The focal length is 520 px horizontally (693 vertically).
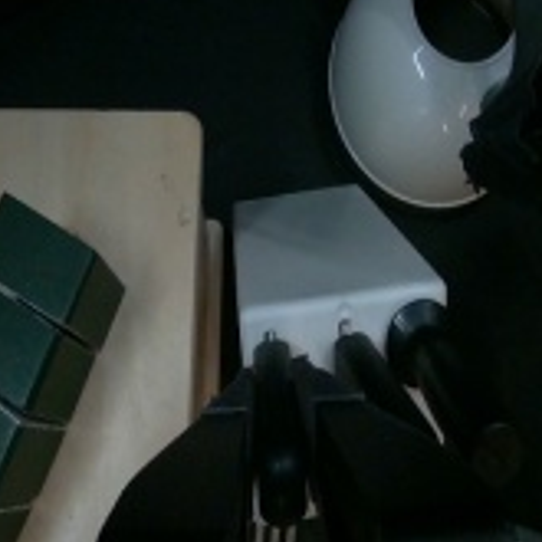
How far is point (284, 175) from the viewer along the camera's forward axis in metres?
0.323

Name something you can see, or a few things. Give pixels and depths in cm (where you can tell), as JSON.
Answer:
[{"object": "wooden board", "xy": [31, 182], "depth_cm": 19.9}, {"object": "white knife block", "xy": [330, 267]}]

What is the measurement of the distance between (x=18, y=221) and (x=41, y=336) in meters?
0.029

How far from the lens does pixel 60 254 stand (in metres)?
0.159

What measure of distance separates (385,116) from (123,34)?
18.3cm

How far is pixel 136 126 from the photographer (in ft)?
0.666

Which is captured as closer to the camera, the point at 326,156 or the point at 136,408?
the point at 136,408

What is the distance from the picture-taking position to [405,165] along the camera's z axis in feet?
0.923

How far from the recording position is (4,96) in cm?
34.0

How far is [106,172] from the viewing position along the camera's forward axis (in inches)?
7.85

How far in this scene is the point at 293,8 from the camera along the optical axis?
34.6 cm

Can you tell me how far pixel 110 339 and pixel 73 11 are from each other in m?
0.235

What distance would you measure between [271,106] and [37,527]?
230 millimetres

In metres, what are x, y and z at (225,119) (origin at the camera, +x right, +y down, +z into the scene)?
(-0.029, -0.072, 0.332)

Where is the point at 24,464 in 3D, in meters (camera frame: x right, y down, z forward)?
(-0.078, 0.046, 0.159)

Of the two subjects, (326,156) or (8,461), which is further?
(326,156)

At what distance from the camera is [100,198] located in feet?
0.648

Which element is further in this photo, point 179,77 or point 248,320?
point 179,77
